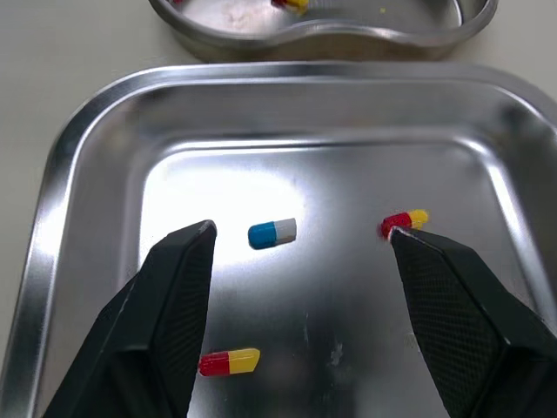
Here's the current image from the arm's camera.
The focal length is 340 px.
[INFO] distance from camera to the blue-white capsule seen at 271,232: 5.5 inches
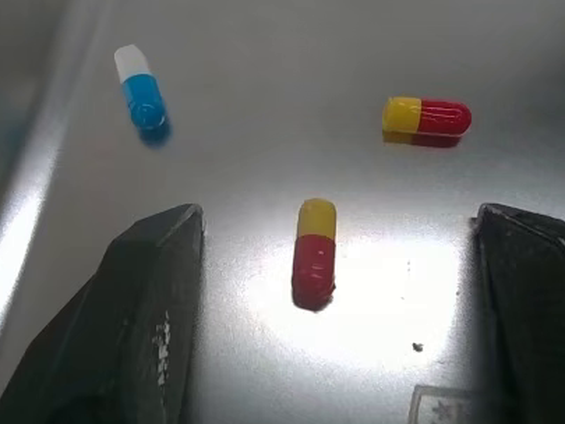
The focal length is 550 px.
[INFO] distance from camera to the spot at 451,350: 3.7 inches
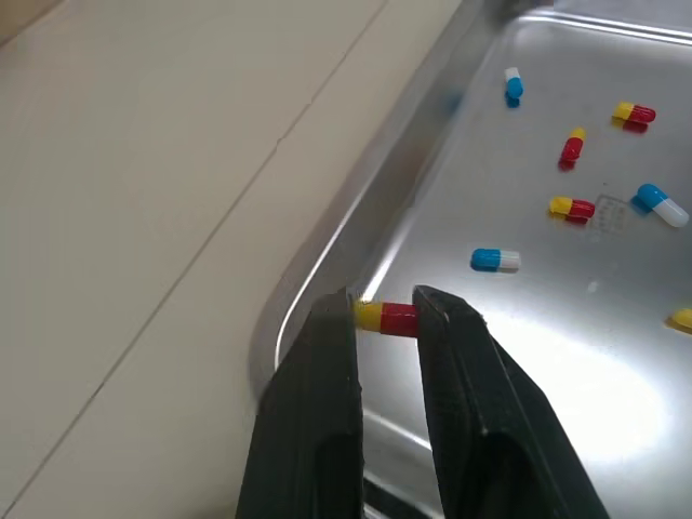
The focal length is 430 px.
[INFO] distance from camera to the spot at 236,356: 7.1 inches
